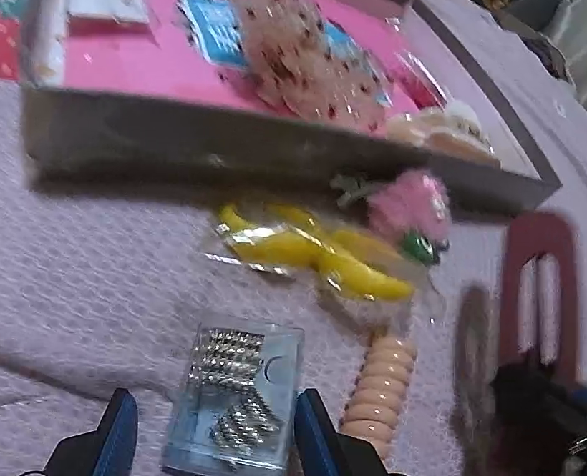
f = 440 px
Not the pixel distance, the real one: how far is point (165, 338) from point (585, 306)? In cm, please. Reply in plain English. distance from point (165, 338) to point (585, 306) is roughly 29.9 cm
What's the range from the camera to point (165, 338)? In cm, please. Reply in plain English. Along the camera's viewing axis, point (165, 338) is 11.9 cm out.
how much deeper in the frame is point (585, 306) than point (348, 359)
In cm, please. Reply in plain English. Subtracting the depth of point (348, 359) from that of point (585, 306) gives 12.7 cm.
Tell me the distance from the viewpoint to point (275, 68). In cm, please. Reply in plain English. The z-distance from the camera to point (275, 68) is 19.0 cm.
How far into the scene is point (263, 56), counting from the camera? In cm, please. Reply in plain English. From the viewpoint of this photo, point (263, 56) is 18.5 cm away.
Determine whether point (93, 364) is positioned at a distance of less than 4 cm from the camera. Yes or no? no
